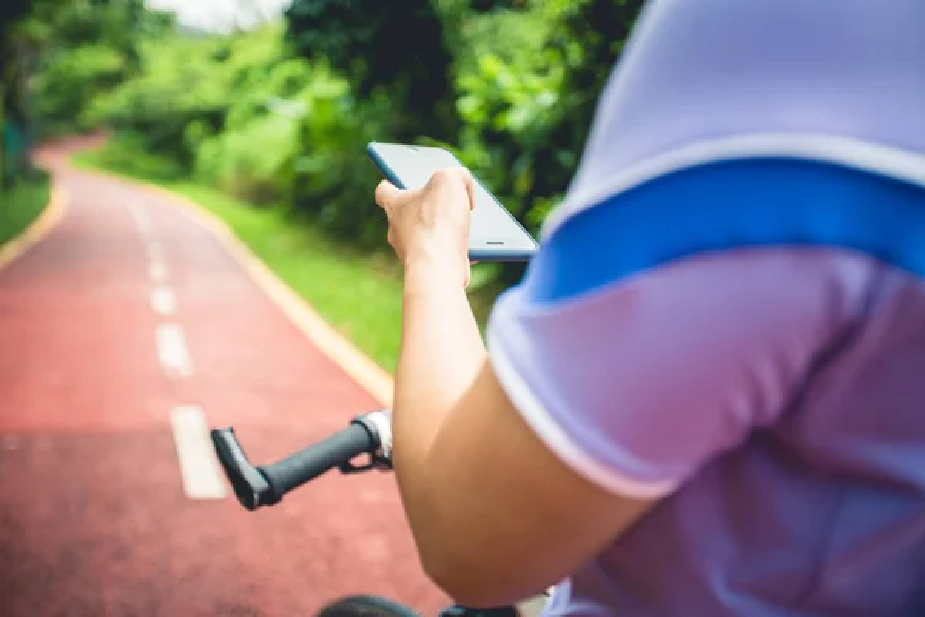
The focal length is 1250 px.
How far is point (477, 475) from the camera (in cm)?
65.6
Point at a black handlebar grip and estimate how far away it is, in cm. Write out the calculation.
Location: (319, 458)
Endpoints: (269, 482), (373, 434)
Size in pixels = √((373 - 269)² + (482 - 434)²) = 115 px
Actual size ≈ 9.6 cm
Distance from the camera = focal length × actual size / size in pixels = 1250 × 9.6 / 115 = 104.3 cm
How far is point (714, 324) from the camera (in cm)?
60.1
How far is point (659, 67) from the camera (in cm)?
61.8
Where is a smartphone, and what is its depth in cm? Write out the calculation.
Location: (484, 210)
Endpoints: (372, 142), (531, 256)
Size in pixels = √((531 - 372)² + (256 - 142)²) = 196 px
Actual size ≈ 14.3 cm
Distance from the camera = focal length × actual size / size in pixels = 1250 × 14.3 / 196 = 91.2 cm
